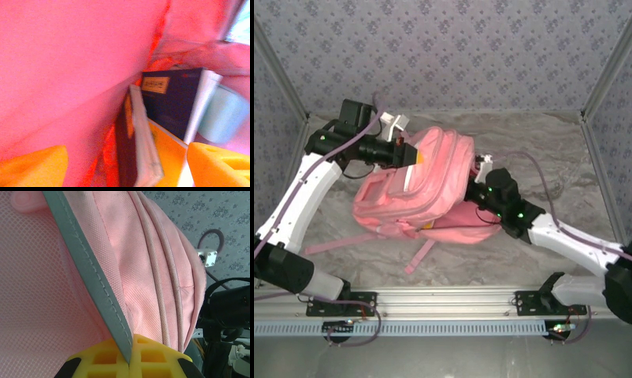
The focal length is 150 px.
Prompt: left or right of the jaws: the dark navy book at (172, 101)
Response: Right, that's it.

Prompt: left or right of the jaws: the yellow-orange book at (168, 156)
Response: Right, that's it.

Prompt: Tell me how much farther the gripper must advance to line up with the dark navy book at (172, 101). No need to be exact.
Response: 0.13 m.

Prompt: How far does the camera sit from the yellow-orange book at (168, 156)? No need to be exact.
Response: 0.19 m, roughly.

